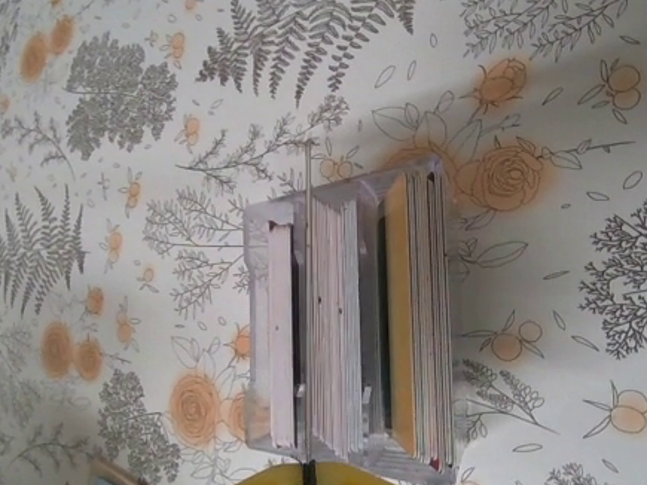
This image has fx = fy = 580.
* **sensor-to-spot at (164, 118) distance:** 36 centimetres
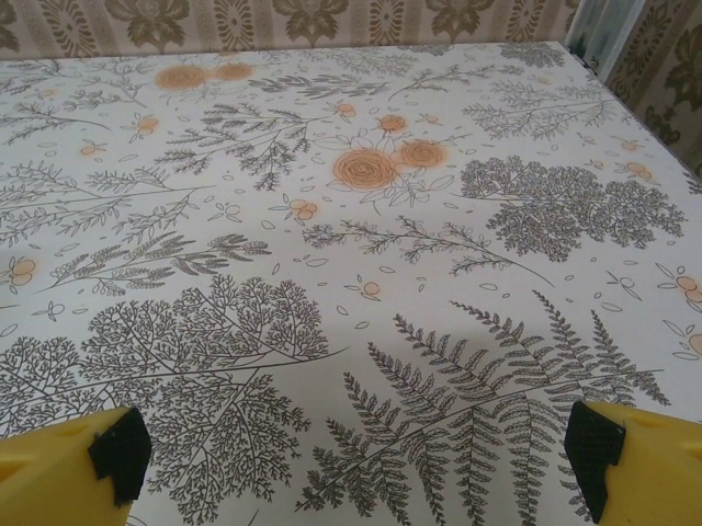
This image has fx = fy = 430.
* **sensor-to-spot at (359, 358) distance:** 19 centimetres
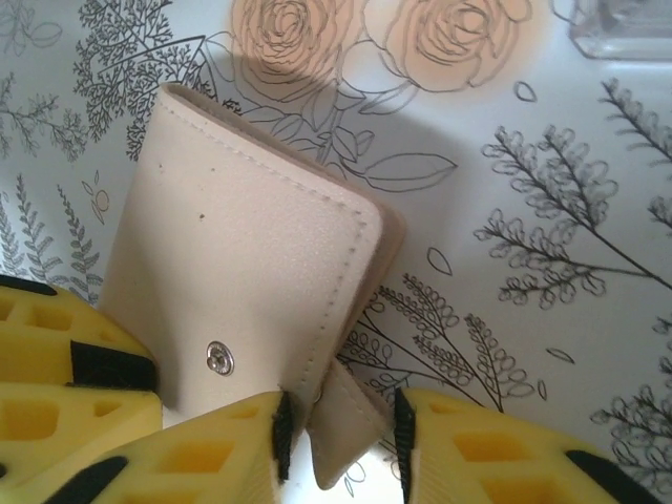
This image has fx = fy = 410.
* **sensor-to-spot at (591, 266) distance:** 7 centimetres
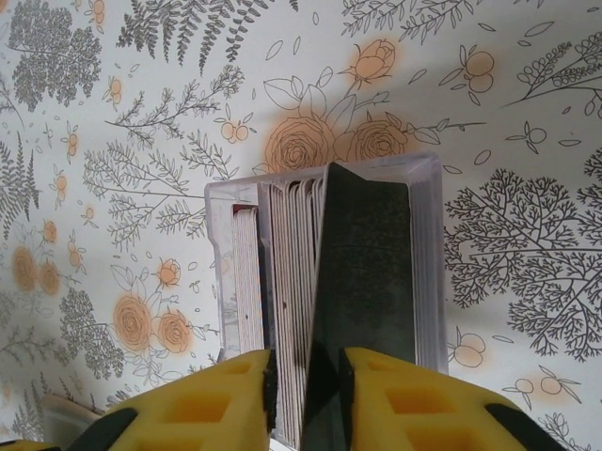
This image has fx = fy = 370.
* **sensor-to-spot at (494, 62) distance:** 14 centimetres
